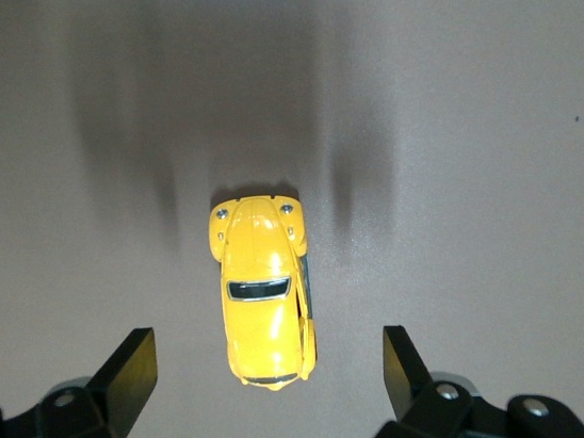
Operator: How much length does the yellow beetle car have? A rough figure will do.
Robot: ~92 millimetres
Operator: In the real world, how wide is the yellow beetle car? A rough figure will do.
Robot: ~39 millimetres
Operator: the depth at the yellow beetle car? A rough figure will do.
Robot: ~179 millimetres
